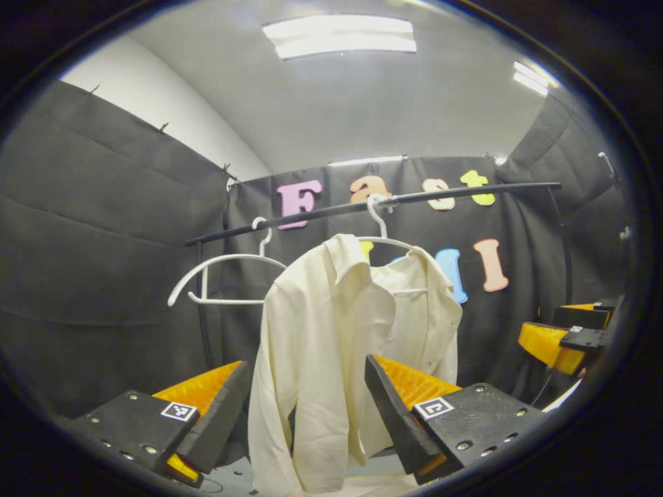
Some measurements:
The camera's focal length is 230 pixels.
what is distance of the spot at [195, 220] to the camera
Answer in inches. approximately 40.7 in
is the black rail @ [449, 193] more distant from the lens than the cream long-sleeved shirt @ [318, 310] yes
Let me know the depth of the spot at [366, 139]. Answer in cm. approximately 251.8 cm
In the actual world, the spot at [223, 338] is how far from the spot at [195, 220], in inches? approximately 30.2 in
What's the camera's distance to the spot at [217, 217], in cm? approximately 123.8 cm
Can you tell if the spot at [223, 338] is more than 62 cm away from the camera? yes
